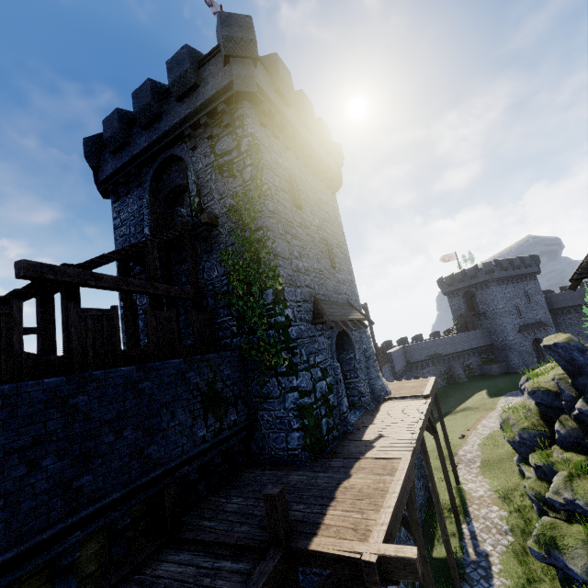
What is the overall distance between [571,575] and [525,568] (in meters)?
2.29

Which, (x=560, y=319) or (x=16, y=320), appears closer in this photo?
(x=16, y=320)

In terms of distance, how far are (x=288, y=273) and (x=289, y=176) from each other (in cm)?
527

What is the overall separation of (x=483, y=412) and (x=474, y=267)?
27.1 metres

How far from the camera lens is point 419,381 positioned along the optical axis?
1902cm

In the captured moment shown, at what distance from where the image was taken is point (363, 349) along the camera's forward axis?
16.8 meters

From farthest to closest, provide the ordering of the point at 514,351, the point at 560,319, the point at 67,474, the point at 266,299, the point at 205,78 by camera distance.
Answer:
the point at 560,319, the point at 514,351, the point at 205,78, the point at 266,299, the point at 67,474

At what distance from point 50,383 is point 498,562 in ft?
54.0

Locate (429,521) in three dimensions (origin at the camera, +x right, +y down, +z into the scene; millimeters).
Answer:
(6716, 11269, 14570)

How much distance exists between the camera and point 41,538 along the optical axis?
480 cm

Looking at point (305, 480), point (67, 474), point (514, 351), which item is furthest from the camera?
point (514, 351)

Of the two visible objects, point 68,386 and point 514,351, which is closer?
point 68,386

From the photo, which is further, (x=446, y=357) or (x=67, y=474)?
(x=446, y=357)

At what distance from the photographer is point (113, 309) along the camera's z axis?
25.8 feet

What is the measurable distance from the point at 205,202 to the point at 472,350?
48.1 meters

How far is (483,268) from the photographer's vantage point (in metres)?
46.3

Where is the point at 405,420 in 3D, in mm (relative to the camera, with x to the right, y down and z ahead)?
(4645, 5257, 12234)

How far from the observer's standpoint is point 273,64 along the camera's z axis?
13.5 meters

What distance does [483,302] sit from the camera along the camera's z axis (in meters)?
48.2

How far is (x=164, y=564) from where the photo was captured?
5906 mm

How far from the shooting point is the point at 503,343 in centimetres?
4575

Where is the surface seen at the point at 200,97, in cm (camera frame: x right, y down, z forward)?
(-396, -833, 1249)

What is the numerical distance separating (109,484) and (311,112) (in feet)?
58.6
